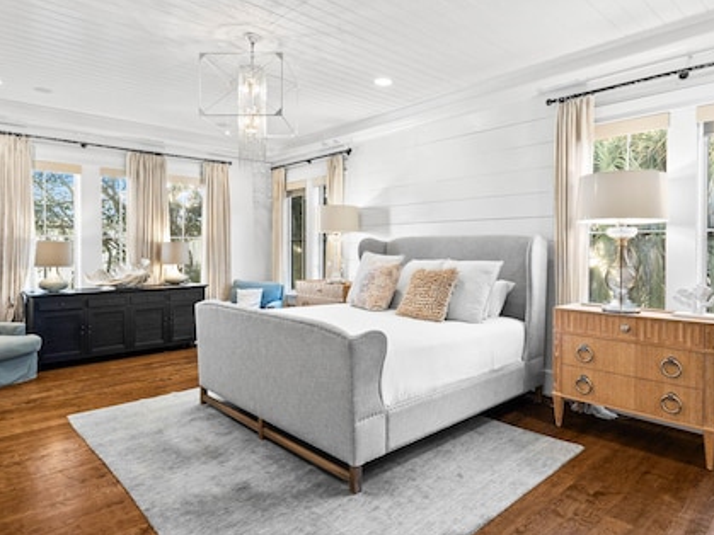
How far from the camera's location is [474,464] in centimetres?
279

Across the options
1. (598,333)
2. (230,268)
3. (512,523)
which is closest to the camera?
(512,523)

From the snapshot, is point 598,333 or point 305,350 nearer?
point 305,350

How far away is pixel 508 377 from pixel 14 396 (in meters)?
3.91

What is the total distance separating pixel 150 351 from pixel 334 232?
2515mm

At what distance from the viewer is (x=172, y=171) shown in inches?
252

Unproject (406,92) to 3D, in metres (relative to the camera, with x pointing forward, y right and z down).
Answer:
(4.56, 0.46, -1.62)

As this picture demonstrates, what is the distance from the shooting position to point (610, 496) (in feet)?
8.03

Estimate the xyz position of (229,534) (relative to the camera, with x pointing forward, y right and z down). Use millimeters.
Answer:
(2169, -540, 1128)

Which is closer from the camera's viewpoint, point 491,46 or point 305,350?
point 305,350

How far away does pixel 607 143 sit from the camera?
3745 millimetres

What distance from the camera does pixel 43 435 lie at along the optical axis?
130 inches

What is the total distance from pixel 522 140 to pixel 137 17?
3004 millimetres

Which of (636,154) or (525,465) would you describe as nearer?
(525,465)

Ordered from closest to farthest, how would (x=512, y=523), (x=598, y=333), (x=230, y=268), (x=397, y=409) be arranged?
(x=512, y=523), (x=397, y=409), (x=598, y=333), (x=230, y=268)

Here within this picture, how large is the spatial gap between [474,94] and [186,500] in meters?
3.81

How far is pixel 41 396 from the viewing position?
4.16 m

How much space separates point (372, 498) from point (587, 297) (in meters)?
2.30

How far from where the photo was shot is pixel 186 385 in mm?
4448

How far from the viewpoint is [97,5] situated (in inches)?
115

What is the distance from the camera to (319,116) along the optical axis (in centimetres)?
540

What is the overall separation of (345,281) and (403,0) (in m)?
3.07

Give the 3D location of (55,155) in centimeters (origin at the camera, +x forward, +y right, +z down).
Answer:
(553, -331, -123)
